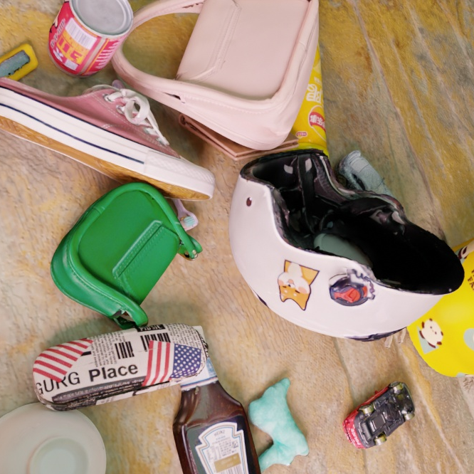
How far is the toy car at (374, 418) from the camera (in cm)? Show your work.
Edges: (348, 439), (410, 393)
Actual span parallel to the image plane ≈ 9.7 cm
Apparent span = √((410 − 348)² + (439 − 393)²) = 77 px
Focal length ≈ 650 px
Distance = focal length × actual span / apparent span = 650 × 9.7 / 77 = 81.9 cm
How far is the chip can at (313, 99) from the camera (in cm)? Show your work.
Edges: (318, 48), (326, 155)
Actual span parallel to the image plane ≈ 14.4 cm
Apparent span = √((326 − 318)² + (155 − 48)²) = 107 px
Distance = focal length × actual span / apparent span = 650 × 14.4 / 107 = 87.5 cm
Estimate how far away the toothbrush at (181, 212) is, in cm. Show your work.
Edges: (119, 80), (193, 228)
Actual span parallel to the image plane ≈ 18.9 cm
Apparent span = √((193 − 119)² + (228 − 80)²) = 165 px
Distance = focal length × actual span / apparent span = 650 × 18.9 / 165 = 74.5 cm
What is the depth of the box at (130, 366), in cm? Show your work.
Edges: (33, 382), (206, 343)
Actual span parallel to the image plane ≈ 17.1 cm
Apparent span = √((206 − 33)² + (382 − 343)²) = 177 px
Distance = focal length × actual span / apparent span = 650 × 17.1 / 177 = 62.8 cm
